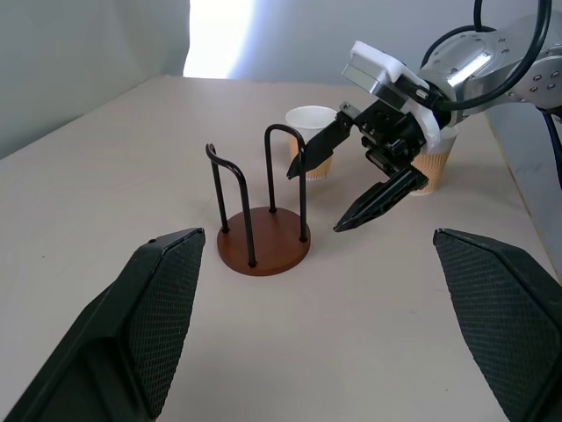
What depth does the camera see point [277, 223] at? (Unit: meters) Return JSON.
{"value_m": 0.393}
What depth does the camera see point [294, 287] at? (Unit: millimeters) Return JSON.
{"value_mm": 331}
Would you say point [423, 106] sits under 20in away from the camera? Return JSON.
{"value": true}
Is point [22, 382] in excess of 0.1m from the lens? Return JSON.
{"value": true}
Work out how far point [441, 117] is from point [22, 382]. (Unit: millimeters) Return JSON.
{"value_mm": 407}
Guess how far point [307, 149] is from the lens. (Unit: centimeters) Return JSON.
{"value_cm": 33.4}
